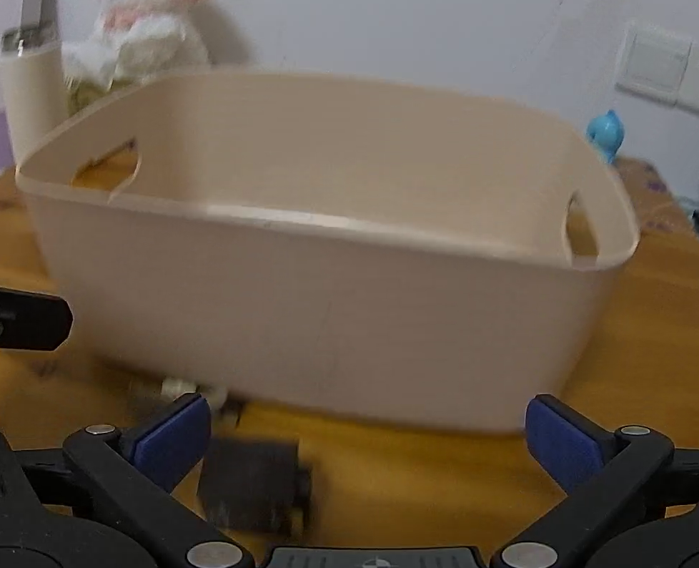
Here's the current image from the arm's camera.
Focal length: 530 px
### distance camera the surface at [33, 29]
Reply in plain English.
39.0 centimetres or so.

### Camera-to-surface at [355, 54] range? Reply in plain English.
The surface at [355, 54] sits about 62.3 centimetres away.

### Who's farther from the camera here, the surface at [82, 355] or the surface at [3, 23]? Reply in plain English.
It's the surface at [3, 23].

